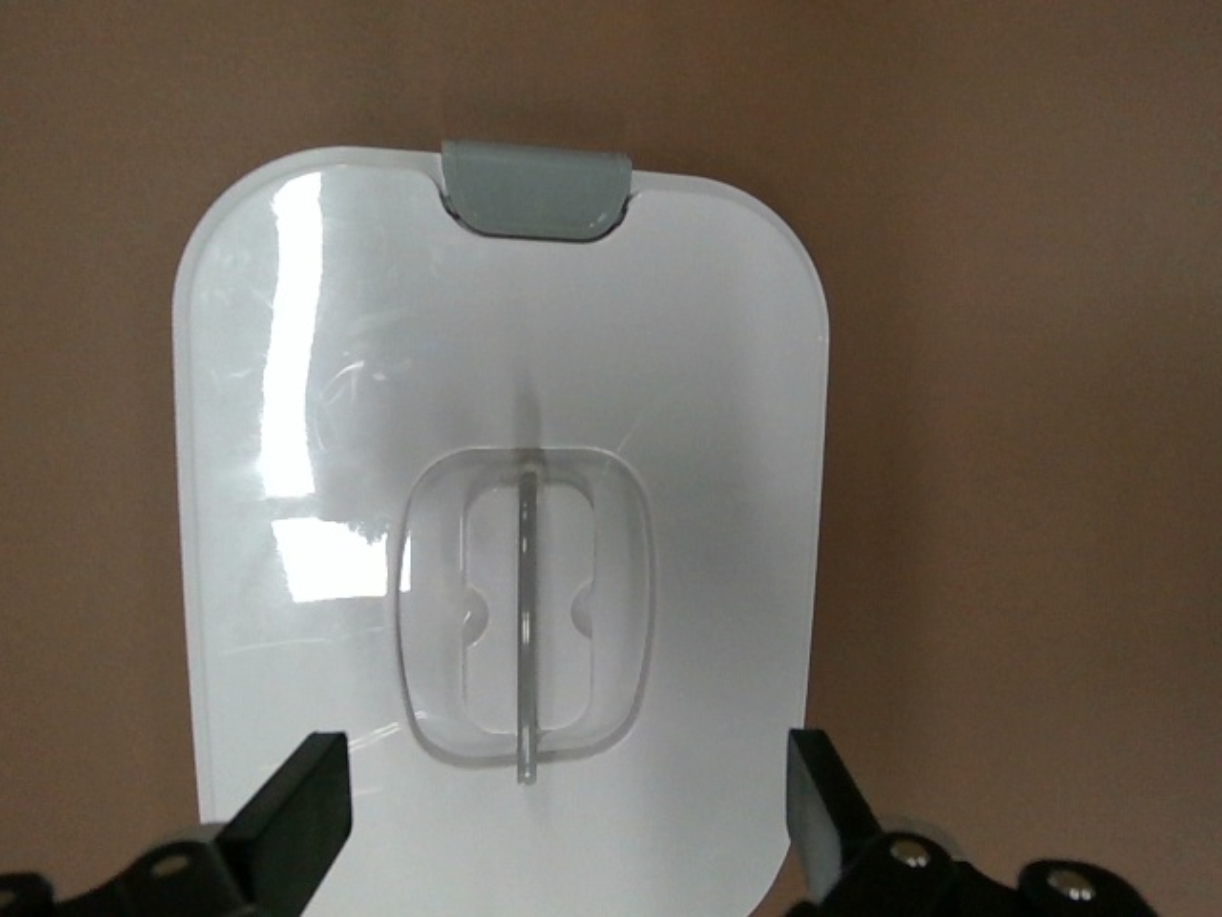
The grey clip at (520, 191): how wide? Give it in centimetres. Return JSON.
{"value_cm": 2.9}

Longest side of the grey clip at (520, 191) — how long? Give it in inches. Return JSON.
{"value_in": 2.5}

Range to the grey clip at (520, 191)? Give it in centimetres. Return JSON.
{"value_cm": 25.1}

